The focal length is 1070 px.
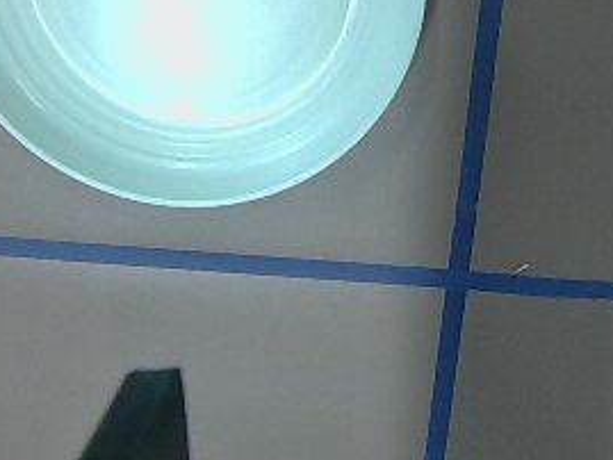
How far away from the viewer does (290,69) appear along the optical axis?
454 millimetres

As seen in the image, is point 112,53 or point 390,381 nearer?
point 112,53

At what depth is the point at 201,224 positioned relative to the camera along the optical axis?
496 millimetres

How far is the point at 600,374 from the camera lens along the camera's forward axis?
0.514 metres

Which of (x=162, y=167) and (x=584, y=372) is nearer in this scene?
(x=162, y=167)

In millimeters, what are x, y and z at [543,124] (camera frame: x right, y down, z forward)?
(105, -47, 464)

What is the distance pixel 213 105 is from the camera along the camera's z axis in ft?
1.519

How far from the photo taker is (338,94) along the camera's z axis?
449mm

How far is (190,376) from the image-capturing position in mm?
529

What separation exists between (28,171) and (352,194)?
0.473ft

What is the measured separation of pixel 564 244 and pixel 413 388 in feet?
0.337

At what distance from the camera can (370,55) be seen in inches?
17.36

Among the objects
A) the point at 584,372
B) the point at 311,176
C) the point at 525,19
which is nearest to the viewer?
the point at 525,19

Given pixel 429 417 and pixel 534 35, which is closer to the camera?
pixel 534 35

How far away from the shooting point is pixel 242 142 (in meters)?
0.464

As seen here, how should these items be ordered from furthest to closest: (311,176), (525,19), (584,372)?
(584,372)
(311,176)
(525,19)

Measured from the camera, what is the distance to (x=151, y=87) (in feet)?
1.516

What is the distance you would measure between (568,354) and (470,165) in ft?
0.358

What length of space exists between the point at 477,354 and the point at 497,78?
0.451ft

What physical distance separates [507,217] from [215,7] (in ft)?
0.527

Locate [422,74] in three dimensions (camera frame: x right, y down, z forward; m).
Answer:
(0.050, -0.068, 0.459)

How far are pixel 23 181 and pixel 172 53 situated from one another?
9.4cm

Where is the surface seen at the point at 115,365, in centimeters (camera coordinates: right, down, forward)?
(-9.0, 6.4, 52.9)
